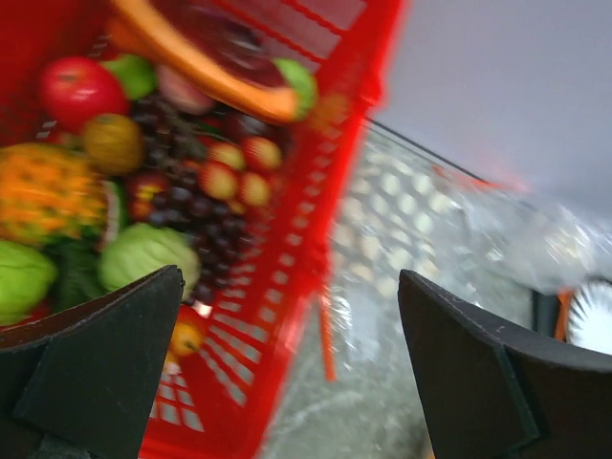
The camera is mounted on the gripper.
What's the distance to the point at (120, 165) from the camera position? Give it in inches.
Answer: 15.1 in or so.
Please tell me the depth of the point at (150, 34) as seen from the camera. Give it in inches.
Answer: The point at (150, 34) sits about 14.6 in away.
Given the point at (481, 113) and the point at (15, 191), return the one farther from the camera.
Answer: The point at (481, 113) is farther.
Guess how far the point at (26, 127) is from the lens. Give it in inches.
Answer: The depth is 15.2 in.
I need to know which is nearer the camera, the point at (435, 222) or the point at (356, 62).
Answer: Closer: the point at (356, 62)
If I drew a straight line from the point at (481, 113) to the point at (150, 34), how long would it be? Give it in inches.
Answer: It comes to 17.2 in.
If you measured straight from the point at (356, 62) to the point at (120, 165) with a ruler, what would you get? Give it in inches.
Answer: Close to 10.3 in.
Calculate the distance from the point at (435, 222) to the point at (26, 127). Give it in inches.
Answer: I get 21.0 in.
